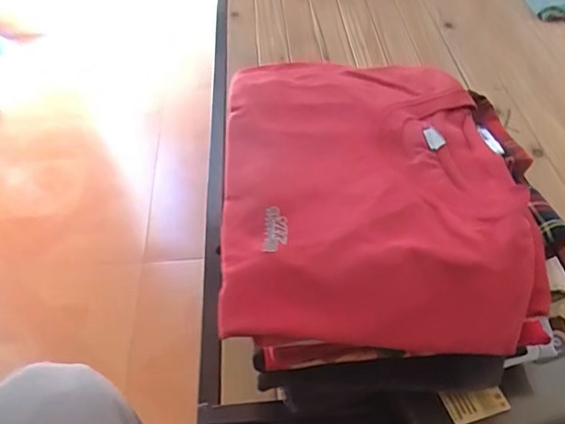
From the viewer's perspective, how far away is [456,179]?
0.436m

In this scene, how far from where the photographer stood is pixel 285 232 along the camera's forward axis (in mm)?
389

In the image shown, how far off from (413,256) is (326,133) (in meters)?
0.173

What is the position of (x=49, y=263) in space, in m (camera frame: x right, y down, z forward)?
(-0.460, 0.102, 1.072)

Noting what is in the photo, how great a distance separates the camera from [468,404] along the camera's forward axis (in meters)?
0.426

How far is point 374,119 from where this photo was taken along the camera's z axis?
501mm

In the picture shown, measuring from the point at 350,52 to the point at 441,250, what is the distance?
31.66 inches

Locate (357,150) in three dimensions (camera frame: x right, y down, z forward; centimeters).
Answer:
(6.6, -5.4, 47.4)

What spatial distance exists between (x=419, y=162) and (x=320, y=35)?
65.1cm

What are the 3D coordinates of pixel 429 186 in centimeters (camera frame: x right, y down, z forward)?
(11.6, -2.0, 42.5)

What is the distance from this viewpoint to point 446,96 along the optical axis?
1.737 feet

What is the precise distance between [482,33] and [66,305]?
897 mm

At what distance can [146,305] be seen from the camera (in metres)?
1.012

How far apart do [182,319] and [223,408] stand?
529 mm

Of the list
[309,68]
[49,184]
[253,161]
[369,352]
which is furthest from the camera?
[49,184]

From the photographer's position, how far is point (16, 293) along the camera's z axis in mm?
1082

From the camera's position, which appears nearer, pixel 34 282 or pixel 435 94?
pixel 435 94

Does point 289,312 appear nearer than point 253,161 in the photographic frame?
Yes

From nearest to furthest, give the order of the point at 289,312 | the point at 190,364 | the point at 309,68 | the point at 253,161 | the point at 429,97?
the point at 289,312, the point at 253,161, the point at 429,97, the point at 309,68, the point at 190,364

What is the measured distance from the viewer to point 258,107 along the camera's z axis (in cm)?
50.9

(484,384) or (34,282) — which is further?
(34,282)

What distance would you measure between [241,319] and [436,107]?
0.293m

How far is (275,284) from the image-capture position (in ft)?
1.191
